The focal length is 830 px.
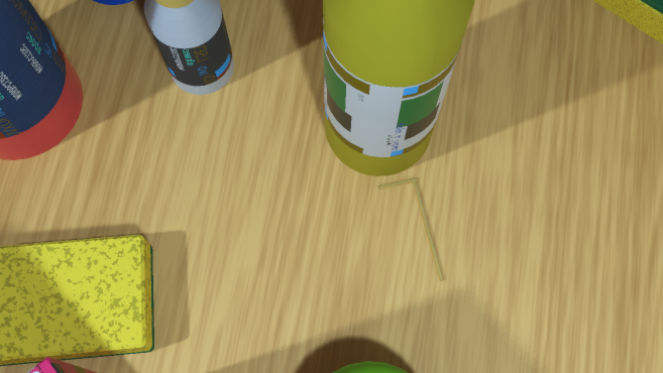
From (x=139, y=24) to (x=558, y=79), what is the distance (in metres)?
0.31

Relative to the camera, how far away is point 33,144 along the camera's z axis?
56.6 centimetres

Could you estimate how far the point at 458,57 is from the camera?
0.61m

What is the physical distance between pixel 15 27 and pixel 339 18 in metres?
0.19

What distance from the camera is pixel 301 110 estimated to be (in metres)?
0.59

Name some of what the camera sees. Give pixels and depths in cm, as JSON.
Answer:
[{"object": "bottle", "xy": [188, 24], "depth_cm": 50.9}, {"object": "sponge", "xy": [58, 300], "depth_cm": 52.3}, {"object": "hex key", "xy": [423, 217], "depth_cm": 56.7}]

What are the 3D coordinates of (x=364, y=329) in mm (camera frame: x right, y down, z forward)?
(22, 93, 547)

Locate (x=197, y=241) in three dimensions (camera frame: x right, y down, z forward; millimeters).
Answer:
(-90, 37, 564)

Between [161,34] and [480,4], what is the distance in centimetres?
24.2

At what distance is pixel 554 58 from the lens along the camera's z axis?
0.60 m

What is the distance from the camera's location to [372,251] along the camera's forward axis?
0.56 meters

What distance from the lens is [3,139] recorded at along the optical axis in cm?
54.6

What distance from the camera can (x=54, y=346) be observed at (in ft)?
1.69

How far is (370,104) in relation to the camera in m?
0.46
